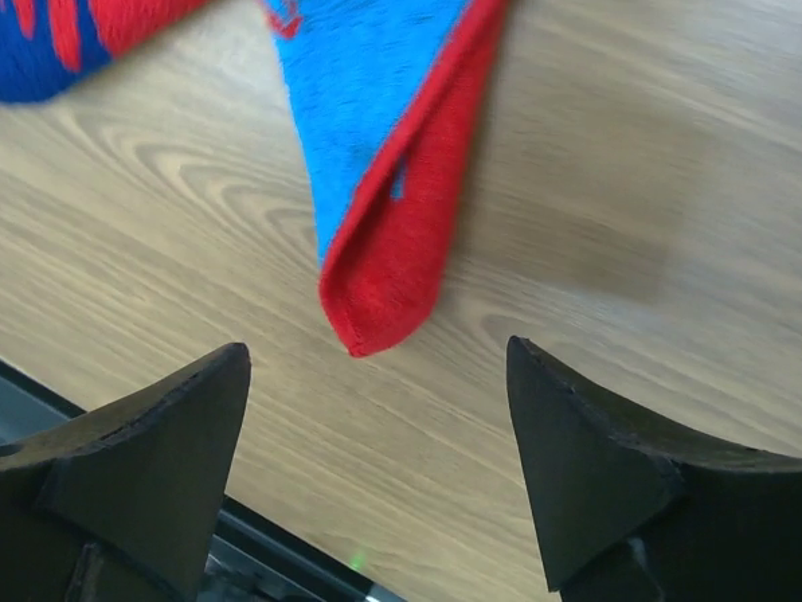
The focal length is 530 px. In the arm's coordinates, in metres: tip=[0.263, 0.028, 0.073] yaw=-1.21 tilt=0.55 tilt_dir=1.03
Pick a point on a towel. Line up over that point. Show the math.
Towel: pixel (387, 40)
Going straight down, the gripper lands at: (414, 300)
Offset right in the picture ≈ -0.009 m
Offset up in the picture ≈ 0.079 m
Picture right, in the arm's axes = (cos(yaw), sin(yaw)) = (cos(-1.21), sin(-1.21)) = (0.353, -0.936)
Picture up, in the arm's axes = (-sin(yaw), cos(yaw)) = (0.936, 0.353)
Move = offset right · picture right + offset up · picture up = -0.009 · (0.353, -0.936) + 0.079 · (0.936, 0.353) = (0.071, 0.036) m
Target = tip + move = (0.263, 0.028) + (0.071, 0.036) = (0.334, 0.064) m
Distance to move = √(0.071² + 0.036²) = 0.080 m
Lined up before moving (within 0.02 m)? 0.080 ≥ 0.02, so no
